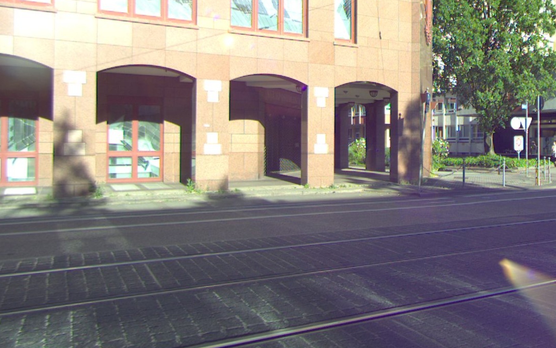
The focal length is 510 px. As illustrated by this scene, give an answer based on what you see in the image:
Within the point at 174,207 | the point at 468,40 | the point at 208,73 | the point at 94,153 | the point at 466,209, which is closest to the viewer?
the point at 466,209

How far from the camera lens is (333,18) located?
696 inches

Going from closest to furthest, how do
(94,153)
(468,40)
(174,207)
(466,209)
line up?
(466,209), (174,207), (94,153), (468,40)

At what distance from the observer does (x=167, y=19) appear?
15417mm

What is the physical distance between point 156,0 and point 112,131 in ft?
16.2

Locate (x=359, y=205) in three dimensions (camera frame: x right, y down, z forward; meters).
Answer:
(1.83, 0.68, 11.27)

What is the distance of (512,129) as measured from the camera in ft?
109

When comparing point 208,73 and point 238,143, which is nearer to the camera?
point 208,73

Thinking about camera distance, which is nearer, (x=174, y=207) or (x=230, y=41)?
(x=174, y=207)

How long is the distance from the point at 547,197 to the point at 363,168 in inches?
392

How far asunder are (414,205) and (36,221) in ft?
24.2

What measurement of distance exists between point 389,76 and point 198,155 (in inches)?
294

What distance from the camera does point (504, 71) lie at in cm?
3387

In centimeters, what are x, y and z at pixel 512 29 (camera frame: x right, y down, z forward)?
(1682, -998, 3384)

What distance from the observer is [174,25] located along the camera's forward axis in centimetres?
1550

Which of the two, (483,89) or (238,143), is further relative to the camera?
(483,89)

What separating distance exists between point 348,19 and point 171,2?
6.11 m

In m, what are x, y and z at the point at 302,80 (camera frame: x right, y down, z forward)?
(0.85, -3.08, 17.28)

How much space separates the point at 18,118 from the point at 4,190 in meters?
4.04

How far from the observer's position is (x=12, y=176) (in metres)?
16.8

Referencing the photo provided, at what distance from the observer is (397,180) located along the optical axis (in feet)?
56.0

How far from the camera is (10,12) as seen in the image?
14.0 meters

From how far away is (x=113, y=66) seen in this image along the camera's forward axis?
17.9 m
